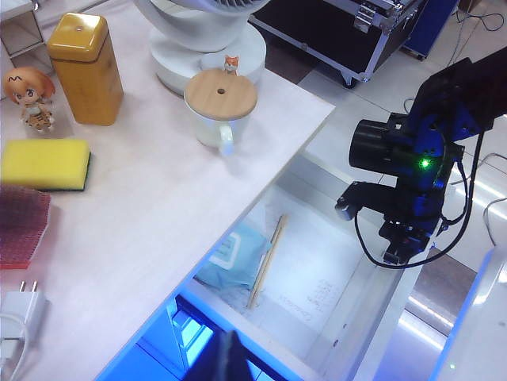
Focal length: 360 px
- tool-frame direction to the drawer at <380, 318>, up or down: down
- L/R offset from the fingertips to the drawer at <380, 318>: right 6.6in
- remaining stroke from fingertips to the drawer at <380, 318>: 10.9in
